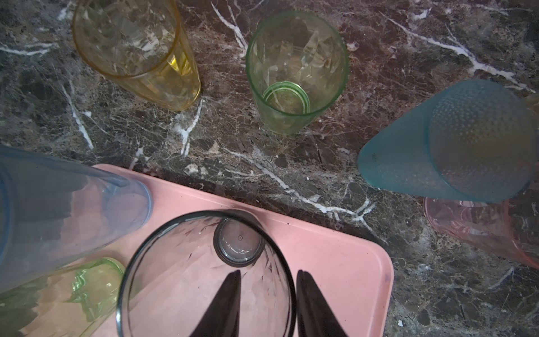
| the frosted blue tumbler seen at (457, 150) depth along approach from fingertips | 56 mm |
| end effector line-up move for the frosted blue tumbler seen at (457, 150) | Right: 128 mm, then up: 45 mm |
